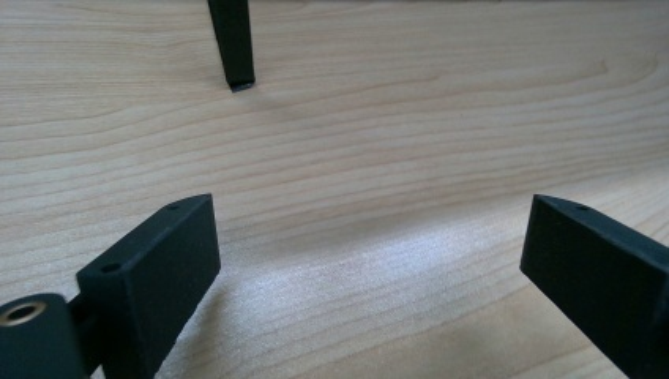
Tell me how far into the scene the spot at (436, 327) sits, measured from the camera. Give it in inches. 3.5 inches
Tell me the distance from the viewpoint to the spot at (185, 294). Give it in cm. 6.6 centimeters
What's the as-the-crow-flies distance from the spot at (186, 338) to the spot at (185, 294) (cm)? 1.9 centimeters
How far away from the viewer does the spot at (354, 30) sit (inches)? 7.1 inches
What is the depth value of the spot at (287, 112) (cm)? 13.3 centimeters
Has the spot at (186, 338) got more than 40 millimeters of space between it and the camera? Yes
